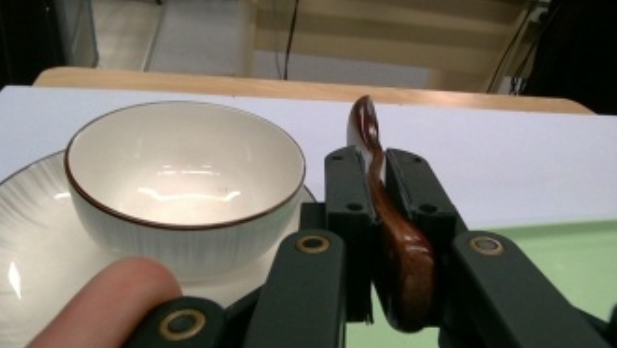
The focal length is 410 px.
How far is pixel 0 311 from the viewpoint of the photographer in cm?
18.7

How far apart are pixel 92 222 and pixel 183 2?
120.20 inches

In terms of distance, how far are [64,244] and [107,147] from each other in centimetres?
6.0

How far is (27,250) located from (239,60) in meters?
1.545

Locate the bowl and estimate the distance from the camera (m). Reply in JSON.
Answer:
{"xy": [183, 177], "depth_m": 0.254}

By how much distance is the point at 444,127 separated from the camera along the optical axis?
450mm

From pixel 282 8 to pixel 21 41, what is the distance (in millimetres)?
788

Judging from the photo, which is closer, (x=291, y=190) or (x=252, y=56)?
(x=291, y=190)

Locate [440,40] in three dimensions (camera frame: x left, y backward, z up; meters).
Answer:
(-0.536, -1.607, 0.543)

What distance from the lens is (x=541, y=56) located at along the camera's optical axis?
145.1 cm

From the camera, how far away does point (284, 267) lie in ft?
0.224

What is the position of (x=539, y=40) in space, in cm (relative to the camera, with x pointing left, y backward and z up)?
(-86.2, -145.4, 50.0)

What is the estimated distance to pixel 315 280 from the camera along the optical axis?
65 mm

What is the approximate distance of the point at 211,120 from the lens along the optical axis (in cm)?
25.7

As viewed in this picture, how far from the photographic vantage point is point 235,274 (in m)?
0.231

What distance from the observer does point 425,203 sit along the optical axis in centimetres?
8.5

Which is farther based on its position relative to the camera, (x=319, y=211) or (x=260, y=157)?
(x=260, y=157)

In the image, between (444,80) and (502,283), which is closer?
(502,283)
